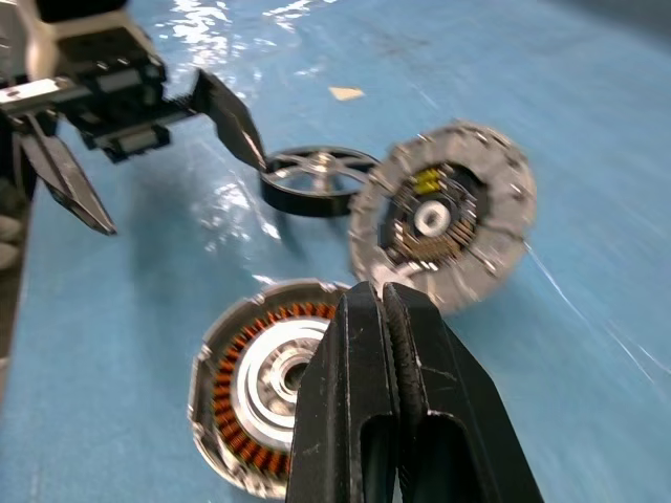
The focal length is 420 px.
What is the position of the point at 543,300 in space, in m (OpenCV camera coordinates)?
(0.115, 0.024, 0.220)

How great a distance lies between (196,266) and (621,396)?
235 mm

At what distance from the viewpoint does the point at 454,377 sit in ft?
0.220

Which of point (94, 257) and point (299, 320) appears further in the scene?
point (94, 257)

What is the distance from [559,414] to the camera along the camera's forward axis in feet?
0.596

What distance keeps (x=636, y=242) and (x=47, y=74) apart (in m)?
0.325

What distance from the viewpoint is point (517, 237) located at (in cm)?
15.9

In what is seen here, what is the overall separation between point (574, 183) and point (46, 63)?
0.310 metres

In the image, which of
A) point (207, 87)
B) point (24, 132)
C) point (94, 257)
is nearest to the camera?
point (24, 132)

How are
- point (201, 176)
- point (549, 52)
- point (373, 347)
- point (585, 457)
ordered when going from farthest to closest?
point (549, 52)
point (201, 176)
point (585, 457)
point (373, 347)

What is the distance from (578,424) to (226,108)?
8.73 inches

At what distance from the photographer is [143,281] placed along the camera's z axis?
0.861ft

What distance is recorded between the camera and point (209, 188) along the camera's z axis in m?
0.316

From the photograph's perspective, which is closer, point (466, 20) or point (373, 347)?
point (373, 347)

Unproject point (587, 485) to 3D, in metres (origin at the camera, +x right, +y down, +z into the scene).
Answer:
(0.103, 0.091, 0.164)

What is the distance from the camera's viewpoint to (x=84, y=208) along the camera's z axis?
17.3 centimetres

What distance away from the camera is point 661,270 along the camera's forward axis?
0.220m

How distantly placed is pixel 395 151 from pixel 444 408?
6.70 inches

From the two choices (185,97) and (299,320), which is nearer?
(299,320)

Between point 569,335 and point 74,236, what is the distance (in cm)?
32.3

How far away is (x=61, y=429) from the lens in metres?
0.205

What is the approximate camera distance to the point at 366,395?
0.063 m

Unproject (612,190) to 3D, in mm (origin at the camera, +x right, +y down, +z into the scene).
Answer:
(182, -41, 262)
